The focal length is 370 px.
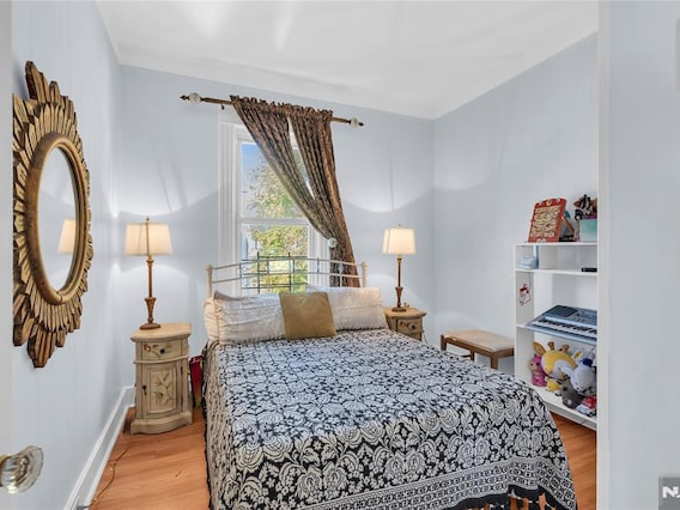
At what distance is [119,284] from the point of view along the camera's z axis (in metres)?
2.95

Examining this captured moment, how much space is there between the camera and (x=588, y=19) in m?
2.44

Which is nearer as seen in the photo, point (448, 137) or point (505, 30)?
point (505, 30)

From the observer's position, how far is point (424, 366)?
6.67 feet

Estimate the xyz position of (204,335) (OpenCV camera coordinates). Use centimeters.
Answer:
(-117, 70, 325)

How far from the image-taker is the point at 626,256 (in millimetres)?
721

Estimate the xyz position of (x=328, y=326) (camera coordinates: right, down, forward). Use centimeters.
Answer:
(-8, 53, 277)

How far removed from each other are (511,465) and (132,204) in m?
3.11

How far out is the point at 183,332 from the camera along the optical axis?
8.85 feet

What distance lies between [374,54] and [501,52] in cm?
100

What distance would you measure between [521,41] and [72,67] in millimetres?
2865

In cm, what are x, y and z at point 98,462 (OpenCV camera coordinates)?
(-132, 114, 209)

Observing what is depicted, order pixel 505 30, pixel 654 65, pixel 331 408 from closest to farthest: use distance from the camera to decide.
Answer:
pixel 654 65
pixel 331 408
pixel 505 30

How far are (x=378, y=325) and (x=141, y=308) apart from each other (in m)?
1.92

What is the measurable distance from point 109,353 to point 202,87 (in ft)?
7.33

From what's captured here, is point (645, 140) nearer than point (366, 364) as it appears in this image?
Yes

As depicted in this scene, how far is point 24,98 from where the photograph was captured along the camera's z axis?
4.09 feet

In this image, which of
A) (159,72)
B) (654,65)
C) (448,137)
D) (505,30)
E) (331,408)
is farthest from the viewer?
(448,137)

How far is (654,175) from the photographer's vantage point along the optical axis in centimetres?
68

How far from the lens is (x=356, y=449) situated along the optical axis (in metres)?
1.36

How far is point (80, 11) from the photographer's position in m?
1.92

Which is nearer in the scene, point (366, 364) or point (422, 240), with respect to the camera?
point (366, 364)

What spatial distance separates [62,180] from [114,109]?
146 cm
